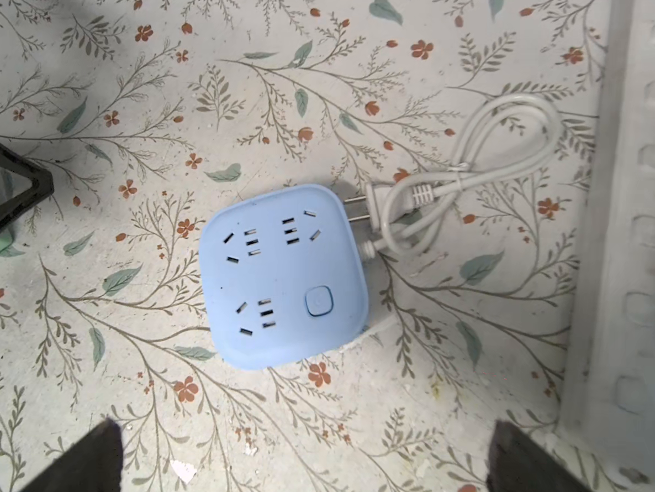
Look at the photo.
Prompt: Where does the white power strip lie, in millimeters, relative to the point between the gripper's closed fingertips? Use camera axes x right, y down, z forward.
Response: (168, 30, 92)

